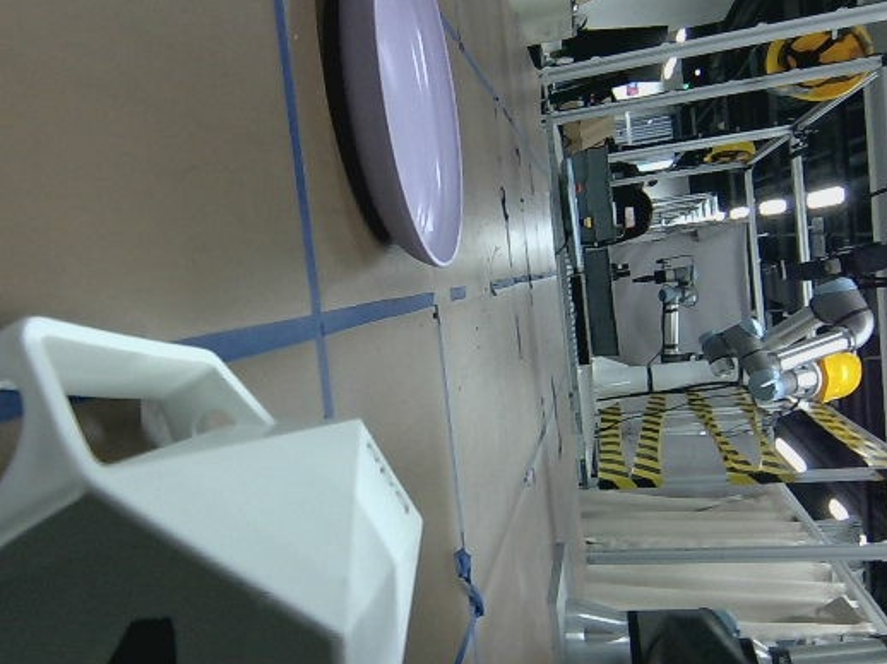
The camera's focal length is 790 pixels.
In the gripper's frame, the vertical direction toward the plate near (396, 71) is up.
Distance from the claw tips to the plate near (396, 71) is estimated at 40 cm.
